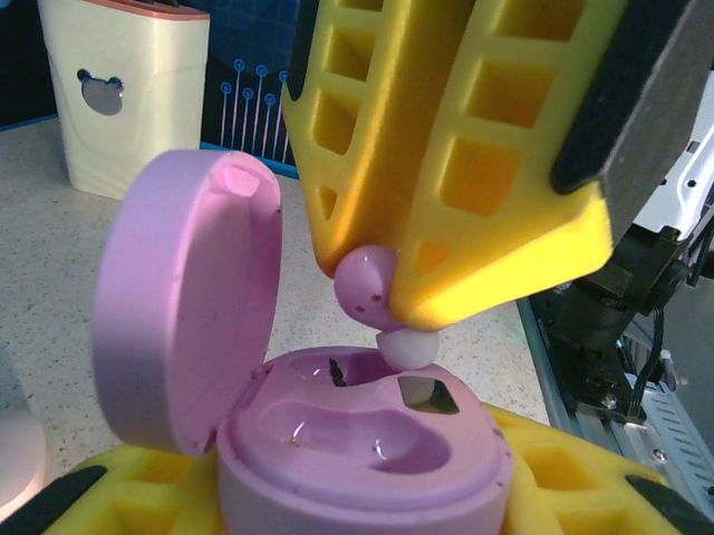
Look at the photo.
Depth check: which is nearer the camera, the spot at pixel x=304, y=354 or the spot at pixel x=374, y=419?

the spot at pixel x=374, y=419

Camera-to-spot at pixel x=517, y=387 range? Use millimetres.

376 millimetres

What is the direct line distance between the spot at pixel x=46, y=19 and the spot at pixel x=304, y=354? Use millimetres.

491 millimetres

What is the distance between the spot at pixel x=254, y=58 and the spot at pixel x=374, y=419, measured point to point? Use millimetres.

710 millimetres

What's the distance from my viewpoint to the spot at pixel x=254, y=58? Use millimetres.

664 millimetres

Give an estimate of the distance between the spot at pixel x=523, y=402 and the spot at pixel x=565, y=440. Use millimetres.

321 millimetres

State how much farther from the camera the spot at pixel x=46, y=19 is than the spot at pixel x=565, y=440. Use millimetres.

333 millimetres

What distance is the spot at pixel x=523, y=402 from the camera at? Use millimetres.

360 millimetres

